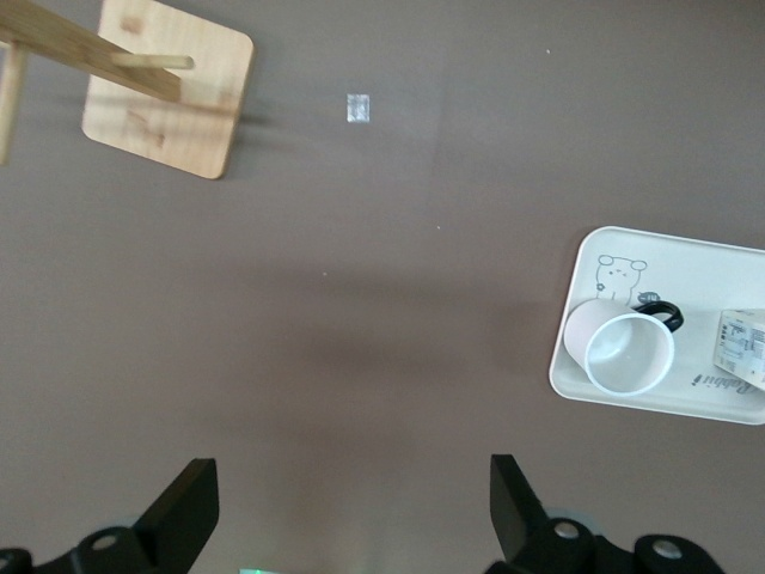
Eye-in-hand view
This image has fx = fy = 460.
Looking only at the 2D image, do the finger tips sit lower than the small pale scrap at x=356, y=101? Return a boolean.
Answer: true
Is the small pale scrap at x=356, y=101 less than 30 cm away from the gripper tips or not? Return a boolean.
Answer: false
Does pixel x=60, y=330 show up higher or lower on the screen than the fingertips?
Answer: higher
